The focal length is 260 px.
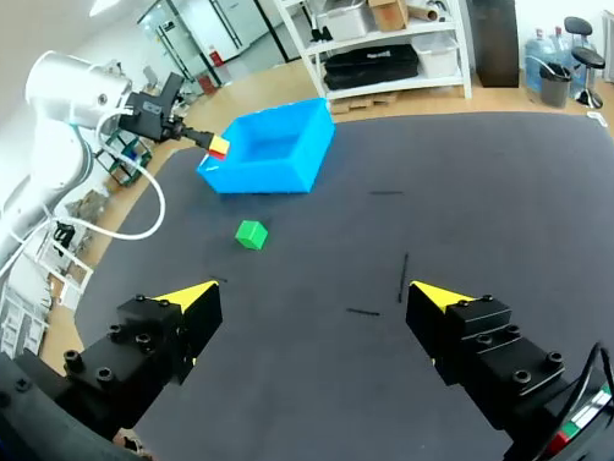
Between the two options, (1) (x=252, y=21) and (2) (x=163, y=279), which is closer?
(2) (x=163, y=279)

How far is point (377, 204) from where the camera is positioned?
0.334 metres

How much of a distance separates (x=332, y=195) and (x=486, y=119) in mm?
293

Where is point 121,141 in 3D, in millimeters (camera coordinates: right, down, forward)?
(-3147, -1359, 3336)

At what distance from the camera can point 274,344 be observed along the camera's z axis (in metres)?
0.283

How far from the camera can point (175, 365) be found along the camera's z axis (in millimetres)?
77

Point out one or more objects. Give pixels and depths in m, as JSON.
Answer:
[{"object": "green cube", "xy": [252, 232], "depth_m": 0.361}]

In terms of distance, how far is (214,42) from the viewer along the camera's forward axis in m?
3.259

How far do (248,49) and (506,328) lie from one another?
4.443 meters

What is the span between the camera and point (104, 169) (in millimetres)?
3418

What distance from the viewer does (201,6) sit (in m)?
2.739

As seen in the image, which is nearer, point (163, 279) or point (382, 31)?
point (163, 279)

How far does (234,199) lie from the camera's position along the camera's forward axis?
1.556ft

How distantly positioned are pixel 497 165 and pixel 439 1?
1721 mm

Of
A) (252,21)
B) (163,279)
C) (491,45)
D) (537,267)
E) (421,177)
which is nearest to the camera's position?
(537,267)

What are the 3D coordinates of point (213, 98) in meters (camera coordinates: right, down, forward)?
(-1.560, -2.086, 3.613)

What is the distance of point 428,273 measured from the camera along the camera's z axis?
0.254m

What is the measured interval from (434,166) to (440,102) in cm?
155.7
